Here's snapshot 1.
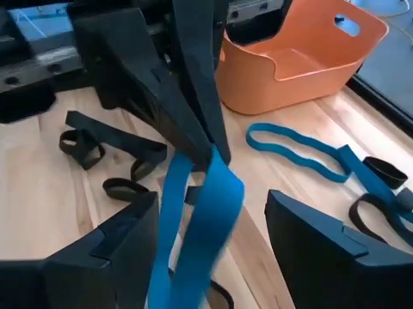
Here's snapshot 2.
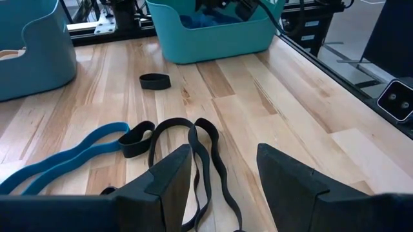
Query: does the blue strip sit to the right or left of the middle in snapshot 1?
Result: Right
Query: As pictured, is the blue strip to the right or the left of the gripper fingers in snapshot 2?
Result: Left
